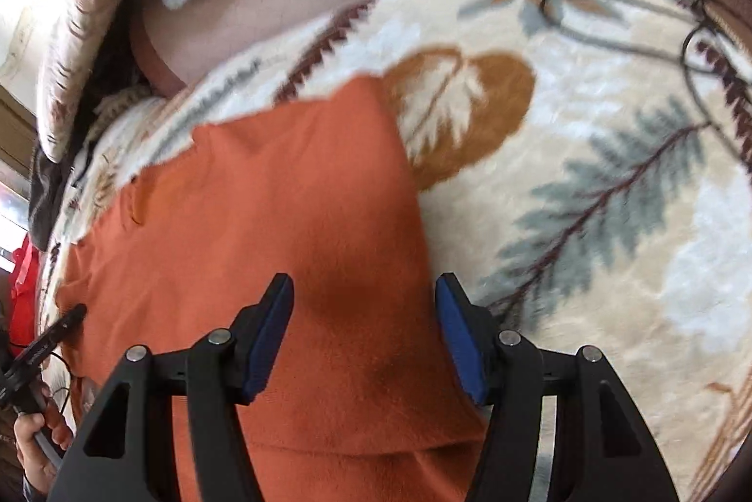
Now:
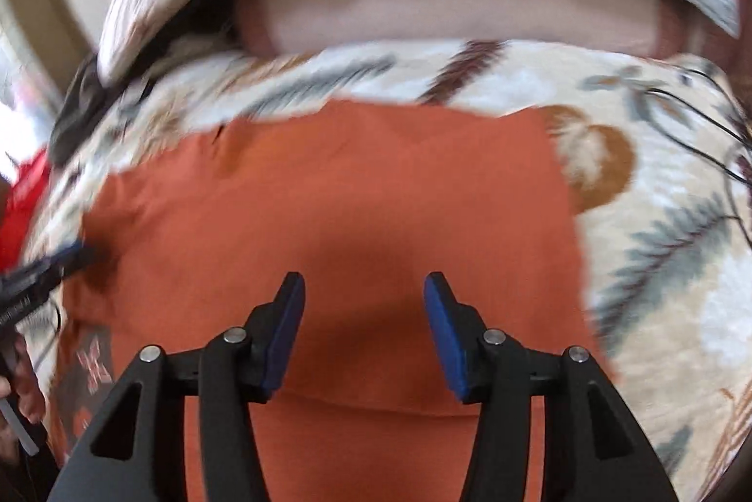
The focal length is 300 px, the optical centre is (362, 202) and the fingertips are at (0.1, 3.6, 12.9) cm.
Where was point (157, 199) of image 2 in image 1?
[101, 259]
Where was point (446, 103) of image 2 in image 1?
[300, 92]
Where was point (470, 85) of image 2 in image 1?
[329, 61]
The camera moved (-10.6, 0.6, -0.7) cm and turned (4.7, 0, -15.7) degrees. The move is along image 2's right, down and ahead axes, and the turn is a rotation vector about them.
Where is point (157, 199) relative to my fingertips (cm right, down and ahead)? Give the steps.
Match in image 1: (101, 259)
Lens distortion: too large to triangulate
Estimated depth ≈ 24.5 cm
Right of the camera ≈ -20.3 cm
Down from the camera ≈ -0.3 cm
Offset = (right, down, depth) - fingertips = (-20.3, -0.3, 24.5) - (0.1, 3.6, 12.9) = (-20.4, -3.9, 11.6) cm
If I closed now, would that point be between the fingertips? no
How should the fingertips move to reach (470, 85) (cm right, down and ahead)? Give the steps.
Match in image 1: (329, 61)
Lens distortion: too large to triangulate
Estimated depth ≈ 26.5 cm
Right of the camera ≈ 10.5 cm
Down from the camera ≈ -11.5 cm
Offset = (right, down, depth) - fingertips = (10.5, -11.5, 26.5) - (0.1, 3.6, 12.9) = (10.4, -15.1, 13.6) cm
If I closed now, would that point be between the fingertips? no
